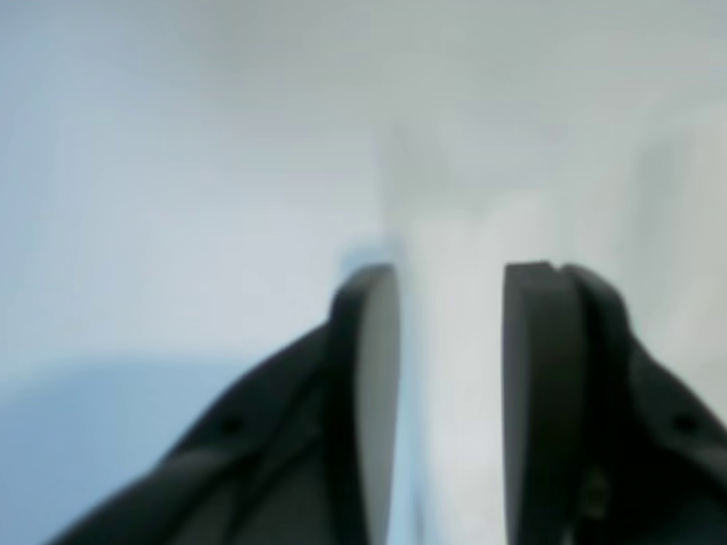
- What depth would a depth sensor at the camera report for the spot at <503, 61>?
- approximately 7.3 in
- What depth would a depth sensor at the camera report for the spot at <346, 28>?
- approximately 7.6 in
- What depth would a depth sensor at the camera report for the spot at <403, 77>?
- approximately 7.4 in
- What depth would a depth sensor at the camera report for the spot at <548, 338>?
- approximately 3.6 in
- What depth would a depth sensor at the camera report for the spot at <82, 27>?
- approximately 8.0 in
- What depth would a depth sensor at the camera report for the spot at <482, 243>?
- approximately 7.0 in
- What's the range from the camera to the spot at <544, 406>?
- approximately 3.4 in
